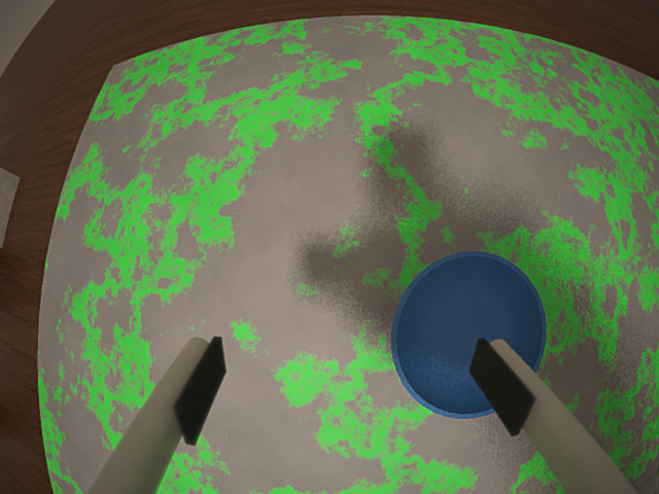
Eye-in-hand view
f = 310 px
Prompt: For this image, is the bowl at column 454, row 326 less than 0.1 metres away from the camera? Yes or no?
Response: no

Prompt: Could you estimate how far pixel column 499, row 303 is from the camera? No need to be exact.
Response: It's 0.17 metres away.

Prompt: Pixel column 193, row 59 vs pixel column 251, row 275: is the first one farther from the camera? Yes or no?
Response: yes

